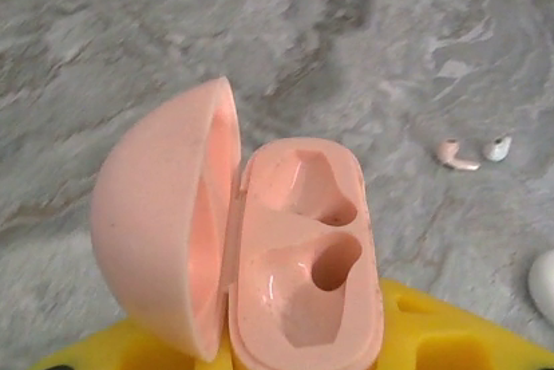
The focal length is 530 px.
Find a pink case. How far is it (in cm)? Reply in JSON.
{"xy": [189, 233], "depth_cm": 5.6}
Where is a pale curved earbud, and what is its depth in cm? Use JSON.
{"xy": [447, 149], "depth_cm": 34.9}
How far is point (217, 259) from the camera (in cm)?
6.6
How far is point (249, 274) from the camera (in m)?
0.066
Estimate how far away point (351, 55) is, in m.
0.412
